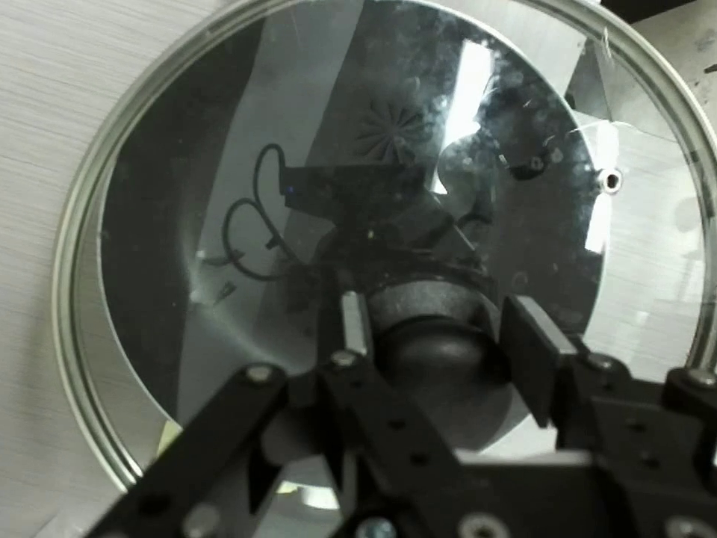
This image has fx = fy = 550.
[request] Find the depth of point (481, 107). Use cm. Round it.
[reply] 20 cm.
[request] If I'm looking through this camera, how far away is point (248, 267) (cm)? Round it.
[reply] 21 cm.
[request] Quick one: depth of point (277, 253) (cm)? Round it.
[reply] 21 cm.
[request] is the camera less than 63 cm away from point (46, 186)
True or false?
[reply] True.
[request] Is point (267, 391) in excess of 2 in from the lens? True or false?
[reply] True.
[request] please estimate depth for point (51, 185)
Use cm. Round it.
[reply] 37 cm.
